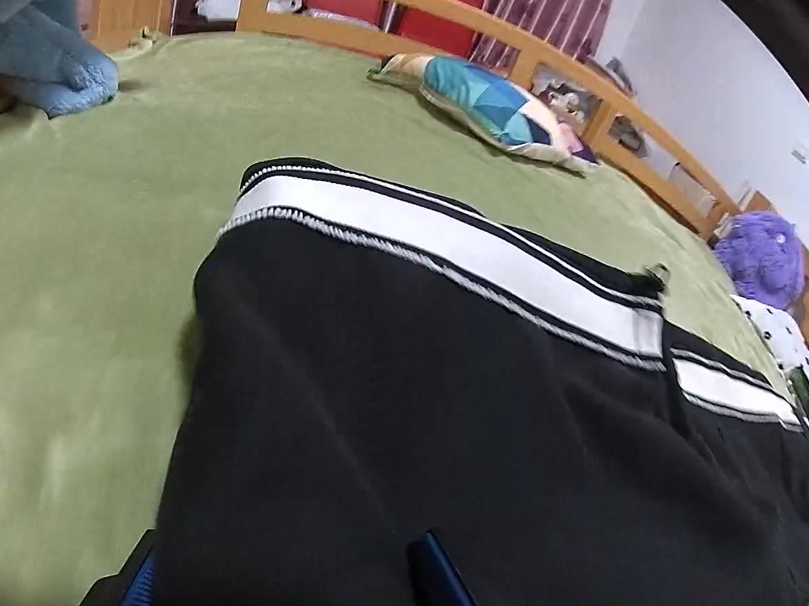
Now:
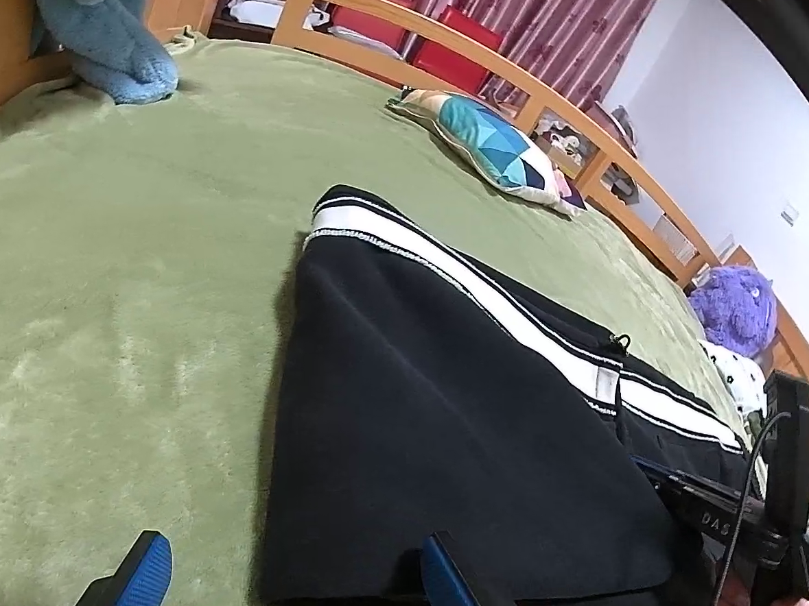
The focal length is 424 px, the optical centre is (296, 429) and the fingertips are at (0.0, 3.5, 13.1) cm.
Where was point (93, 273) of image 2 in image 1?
out of view
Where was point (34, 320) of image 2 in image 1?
out of view
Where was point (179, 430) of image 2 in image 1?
[43, 546]
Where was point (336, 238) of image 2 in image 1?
[253, 224]
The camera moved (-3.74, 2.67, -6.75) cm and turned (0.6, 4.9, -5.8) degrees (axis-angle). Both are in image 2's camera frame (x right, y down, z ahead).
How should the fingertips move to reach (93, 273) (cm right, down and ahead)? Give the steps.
Match in image 1: out of view, so can't triangulate
Depth ~ 19.1 cm
Right of the camera ~ -10.5 cm
Down from the camera ~ -8.1 cm
From the fingertips = (right, down, depth) - fingertips = (-10.5, -8.1, 19.1) - (0.0, 3.5, 13.1) = (-10.5, -11.6, 6.0) cm
Would the fingertips close on that exact spot? no
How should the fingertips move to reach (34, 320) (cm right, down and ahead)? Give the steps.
Match in image 1: out of view, so can't triangulate
Depth ~ 16.3 cm
Right of the camera ~ -12.1 cm
Down from the camera ~ -5.0 cm
From the fingertips = (right, down, depth) - fingertips = (-12.1, -5.0, 16.3) - (0.0, 3.5, 13.1) = (-12.1, -8.5, 3.2) cm
Would the fingertips close on that exact spot? no
